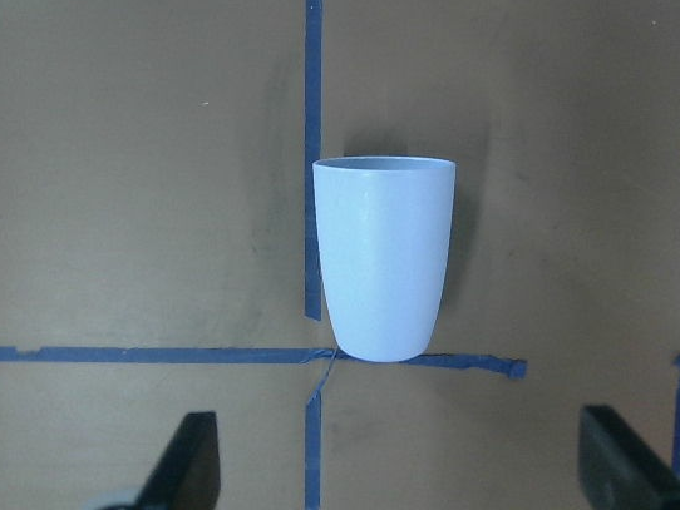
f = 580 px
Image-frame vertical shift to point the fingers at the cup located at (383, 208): Up.
